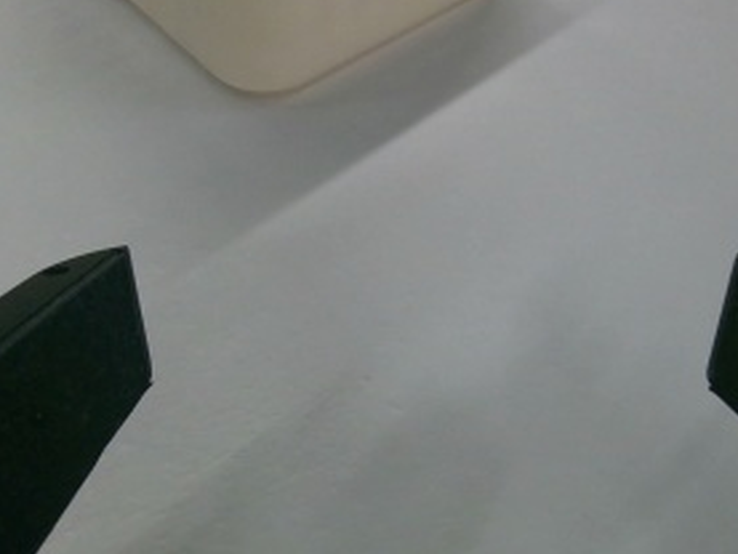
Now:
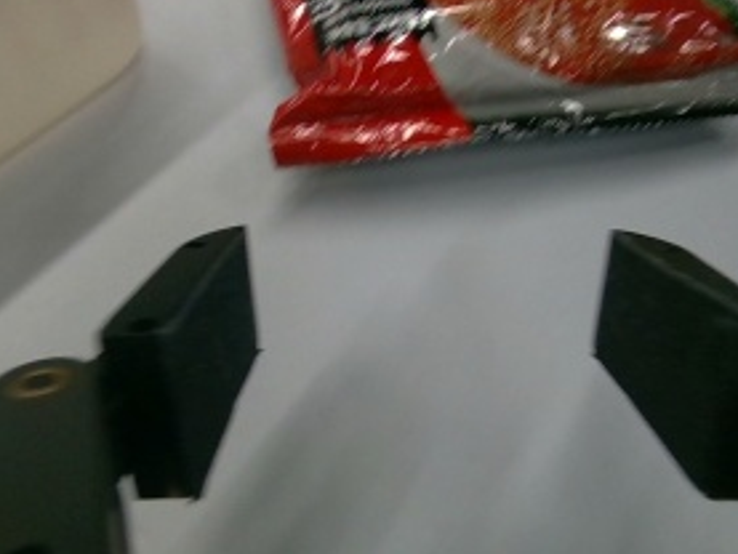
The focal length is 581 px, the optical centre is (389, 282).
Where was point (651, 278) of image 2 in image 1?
on the gripper
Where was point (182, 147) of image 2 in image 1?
[534, 44]
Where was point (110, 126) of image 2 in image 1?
[475, 24]
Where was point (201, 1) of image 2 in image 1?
out of view
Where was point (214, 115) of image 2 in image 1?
[556, 26]
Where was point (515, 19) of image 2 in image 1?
out of view
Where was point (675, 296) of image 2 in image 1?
on the gripper
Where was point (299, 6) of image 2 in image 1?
out of view
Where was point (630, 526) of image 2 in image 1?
out of view
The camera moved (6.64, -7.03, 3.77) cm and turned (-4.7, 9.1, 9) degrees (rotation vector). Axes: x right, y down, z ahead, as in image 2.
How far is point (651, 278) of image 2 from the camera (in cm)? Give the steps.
Match in image 1: it moves with the camera, so can't triangulate
Depth ≈ 9.2 cm
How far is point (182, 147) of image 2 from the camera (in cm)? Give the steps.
Match in image 1: (534, 44)
Lens distortion: small
Corrected for the turn = (534, 44) rotated by (4.7, -9.1, -9) degrees = (400, -21)
Parallax in x = 400 - 182 = 218 px
Pixels from centre = 400 - 389 = 11 px
Depth = (focal length · move right - pixels from centre · move ahead) / parallax = (581 · 6.64 - 11 · 3.77) / 218 = (3857.84 - 41.47) / 218 = 3816.37 / 218 = 17.5 cm
